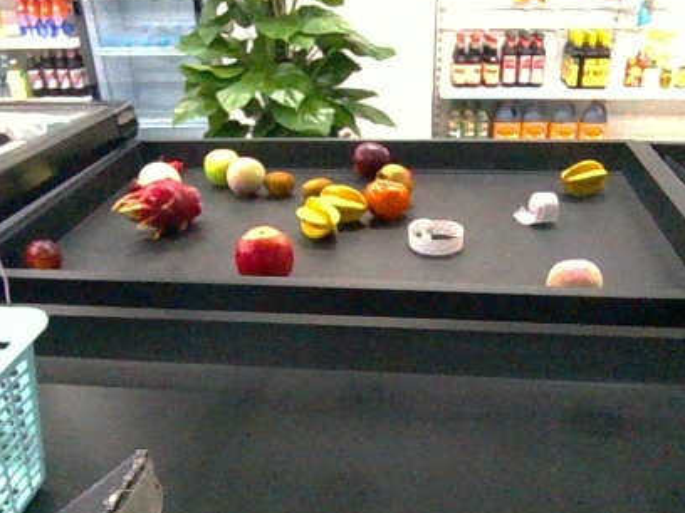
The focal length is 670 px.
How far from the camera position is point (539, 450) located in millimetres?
699

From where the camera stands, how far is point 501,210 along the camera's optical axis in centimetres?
130.0

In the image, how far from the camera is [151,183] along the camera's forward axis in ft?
4.213

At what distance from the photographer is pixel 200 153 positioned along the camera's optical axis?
1.639 m

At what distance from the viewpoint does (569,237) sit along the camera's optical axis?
46.32 inches

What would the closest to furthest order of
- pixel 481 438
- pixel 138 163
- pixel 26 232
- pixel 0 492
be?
pixel 0 492 → pixel 481 438 → pixel 26 232 → pixel 138 163

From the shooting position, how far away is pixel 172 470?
69.2cm

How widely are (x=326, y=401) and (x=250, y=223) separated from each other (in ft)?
1.877

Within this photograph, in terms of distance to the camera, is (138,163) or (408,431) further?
(138,163)

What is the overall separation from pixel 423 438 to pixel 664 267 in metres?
0.580

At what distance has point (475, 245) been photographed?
3.824 feet

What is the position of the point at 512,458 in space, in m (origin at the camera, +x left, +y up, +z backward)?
(-0.182, -0.215, -0.690)

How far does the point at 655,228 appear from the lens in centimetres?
119.7

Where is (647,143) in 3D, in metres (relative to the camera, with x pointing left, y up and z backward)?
(-0.680, 0.252, -1.492)

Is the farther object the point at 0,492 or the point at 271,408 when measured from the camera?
the point at 271,408

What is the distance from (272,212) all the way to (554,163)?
648 millimetres

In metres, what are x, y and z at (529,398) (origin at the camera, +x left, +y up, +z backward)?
(-0.223, -0.169, -0.778)

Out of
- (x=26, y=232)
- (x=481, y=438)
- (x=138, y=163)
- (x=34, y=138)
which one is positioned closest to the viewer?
(x=481, y=438)

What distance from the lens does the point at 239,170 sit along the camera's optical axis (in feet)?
4.700

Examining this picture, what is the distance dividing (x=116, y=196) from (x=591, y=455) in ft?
3.643

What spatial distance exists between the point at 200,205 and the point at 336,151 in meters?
0.420

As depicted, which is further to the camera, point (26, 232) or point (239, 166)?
point (239, 166)

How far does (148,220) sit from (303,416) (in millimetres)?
579
